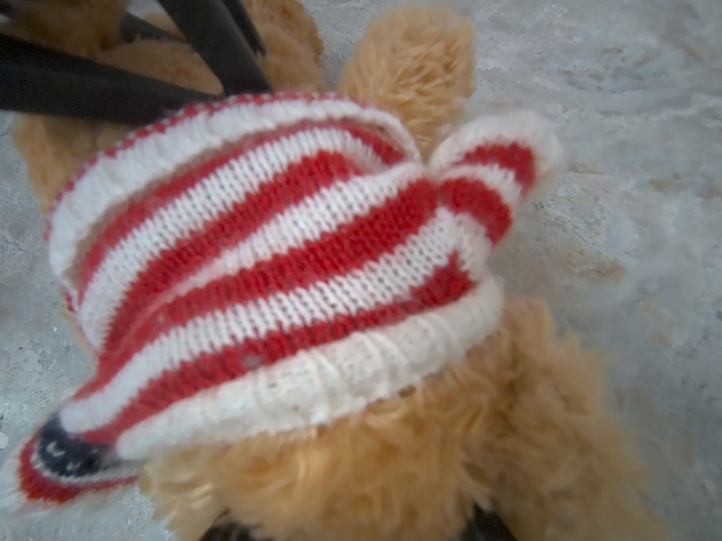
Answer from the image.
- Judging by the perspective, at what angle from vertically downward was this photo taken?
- 25 deg
